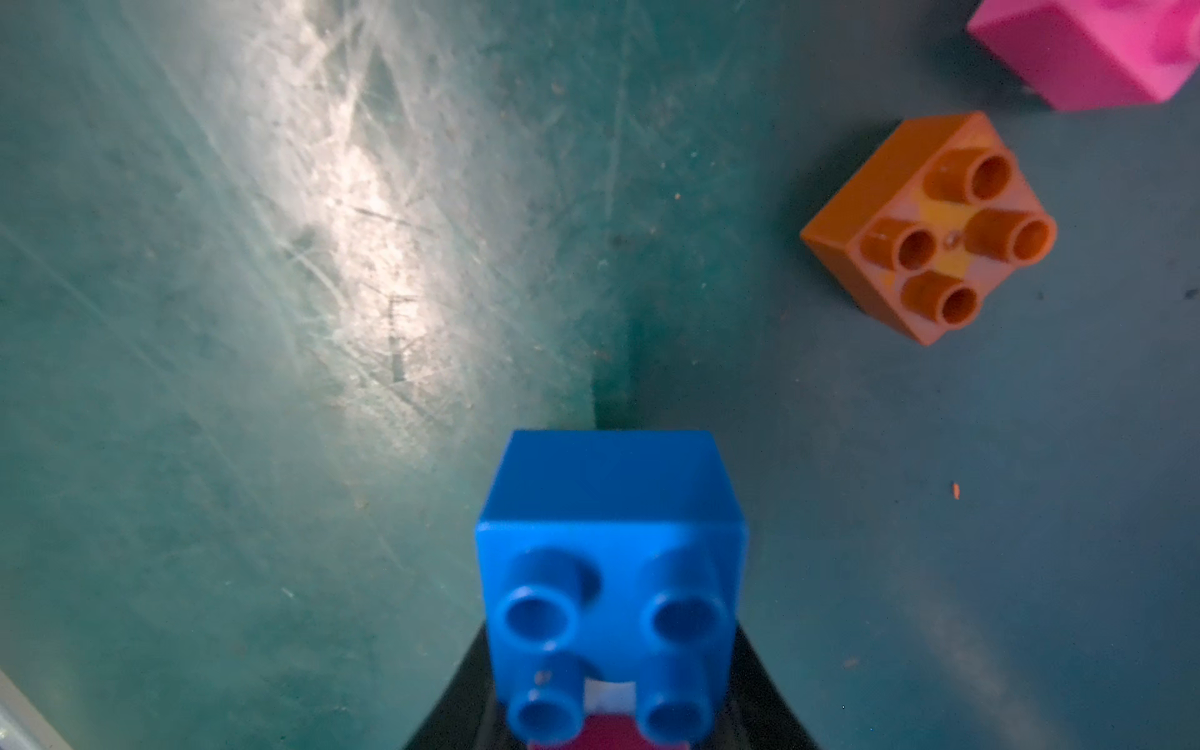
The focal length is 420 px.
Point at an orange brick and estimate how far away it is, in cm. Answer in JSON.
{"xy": [929, 227], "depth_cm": 7.9}
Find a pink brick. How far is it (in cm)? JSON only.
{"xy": [1091, 52], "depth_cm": 7.6}
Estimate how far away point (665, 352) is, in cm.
10.8
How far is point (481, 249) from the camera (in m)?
0.096
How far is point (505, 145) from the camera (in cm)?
8.9
